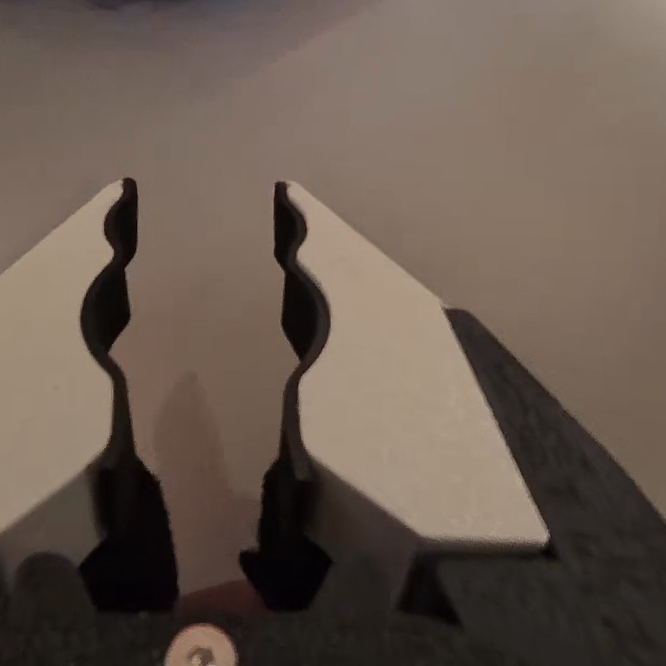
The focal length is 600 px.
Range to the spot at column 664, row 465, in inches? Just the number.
8.0
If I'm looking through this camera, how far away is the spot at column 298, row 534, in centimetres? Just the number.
18.1
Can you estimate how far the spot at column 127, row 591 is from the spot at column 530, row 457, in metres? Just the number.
0.131
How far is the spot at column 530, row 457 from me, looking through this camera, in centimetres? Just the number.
8.0
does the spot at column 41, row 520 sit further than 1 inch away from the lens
Yes.
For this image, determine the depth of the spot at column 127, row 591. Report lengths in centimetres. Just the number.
16.7
